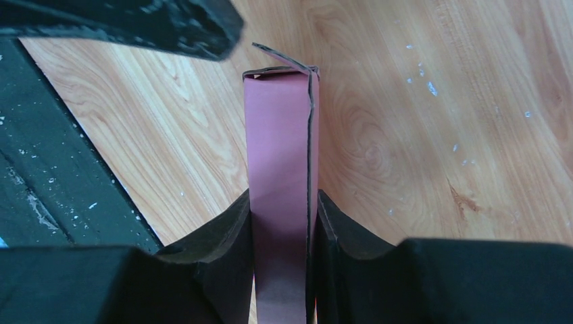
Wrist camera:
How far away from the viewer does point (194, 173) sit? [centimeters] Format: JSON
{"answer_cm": 19.8}
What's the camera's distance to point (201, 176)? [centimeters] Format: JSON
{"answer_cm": 19.8}
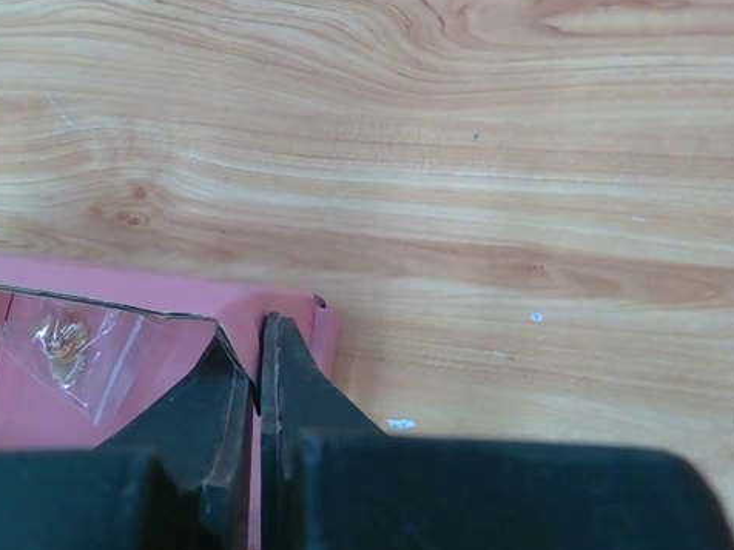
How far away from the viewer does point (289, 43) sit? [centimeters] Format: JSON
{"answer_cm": 25.0}
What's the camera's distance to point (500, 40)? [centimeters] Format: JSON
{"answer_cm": 24.3}
